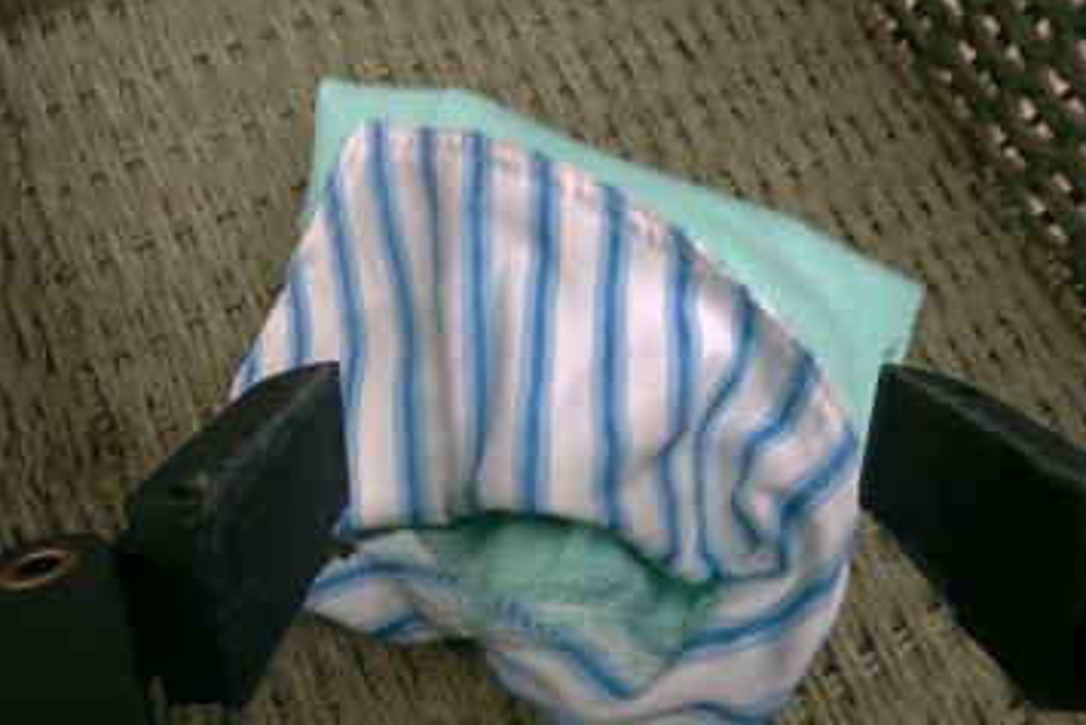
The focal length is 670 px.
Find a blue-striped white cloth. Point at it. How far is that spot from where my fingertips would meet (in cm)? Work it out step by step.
Where the fingertips would meet: pixel (604, 402), depth ≈ 11.4 cm
Blue-striped white cloth: pixel (585, 386), depth ≈ 13.1 cm
Ahead = object depth - fingertip depth = 13.1 - 11.4 = 1.7 cm
Right of the fingertips ≈ -0.2 cm
Down from the fingertips ≈ -0.2 cm
Distance = √(ahead² + right² + down²) = √(1.7² + (-0.2)² + (-0.2)²) = 1.7 cm
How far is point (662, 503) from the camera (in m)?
0.13
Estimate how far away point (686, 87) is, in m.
0.20
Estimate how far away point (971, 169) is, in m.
0.19
